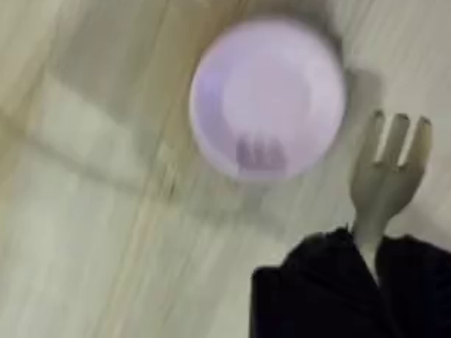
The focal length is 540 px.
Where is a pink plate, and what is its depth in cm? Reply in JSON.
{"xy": [267, 96], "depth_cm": 27.7}
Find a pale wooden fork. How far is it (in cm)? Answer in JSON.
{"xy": [388, 173], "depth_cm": 19.9}
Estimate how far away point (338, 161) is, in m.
0.300
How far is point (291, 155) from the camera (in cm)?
28.7
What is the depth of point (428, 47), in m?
0.277
